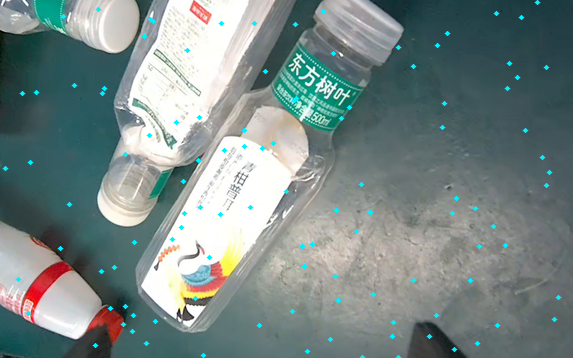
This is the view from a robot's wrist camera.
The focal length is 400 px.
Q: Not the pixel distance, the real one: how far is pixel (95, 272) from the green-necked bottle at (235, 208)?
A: 0.228 meters.
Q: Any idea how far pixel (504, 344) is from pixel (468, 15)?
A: 0.164 meters.
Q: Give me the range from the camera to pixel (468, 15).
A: 0.198 meters.
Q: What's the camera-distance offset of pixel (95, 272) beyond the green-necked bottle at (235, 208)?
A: 0.160 meters.
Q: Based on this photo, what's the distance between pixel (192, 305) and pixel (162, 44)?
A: 0.139 meters.
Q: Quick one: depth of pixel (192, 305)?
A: 0.239 meters.
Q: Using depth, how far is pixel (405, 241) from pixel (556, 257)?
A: 0.070 meters.
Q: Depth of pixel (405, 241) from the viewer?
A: 0.244 meters.
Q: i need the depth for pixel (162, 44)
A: 0.211 meters.
